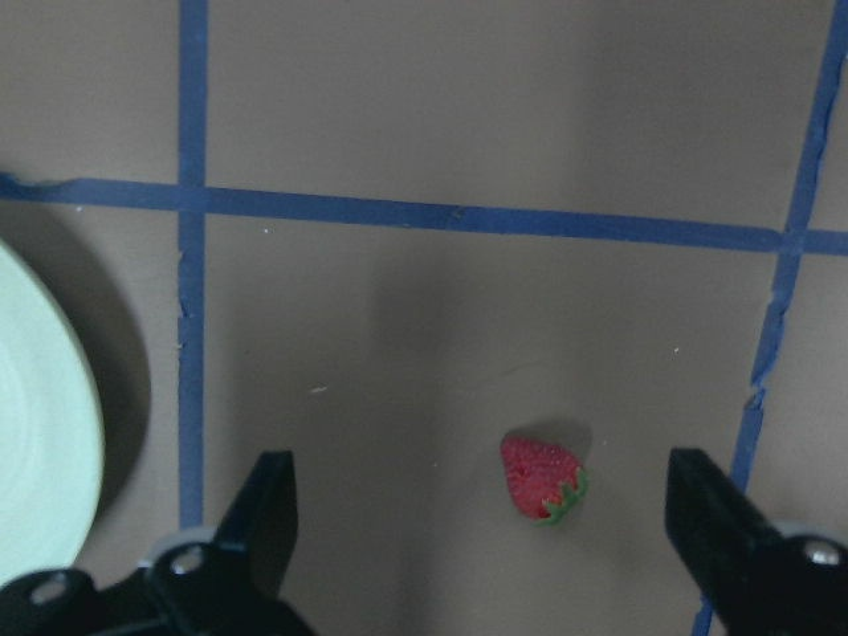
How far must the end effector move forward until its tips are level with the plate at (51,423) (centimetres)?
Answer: 6.7 centimetres.
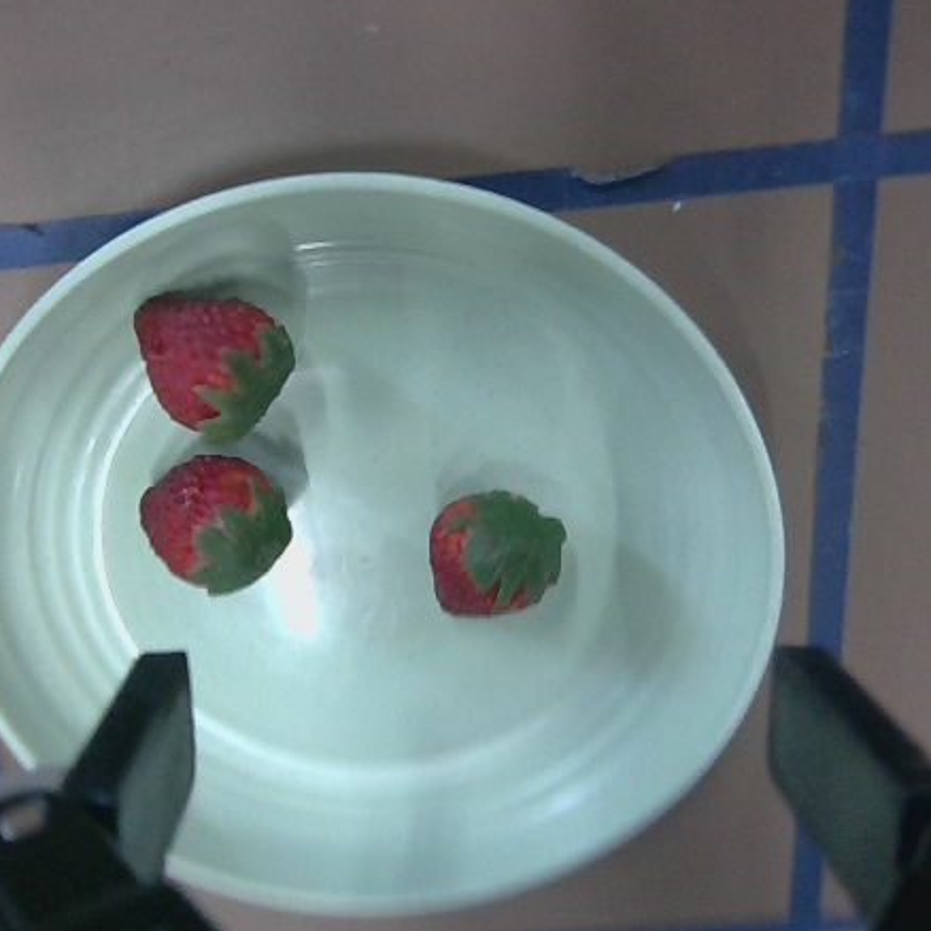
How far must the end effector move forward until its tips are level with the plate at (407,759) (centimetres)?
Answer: 10.1 centimetres.
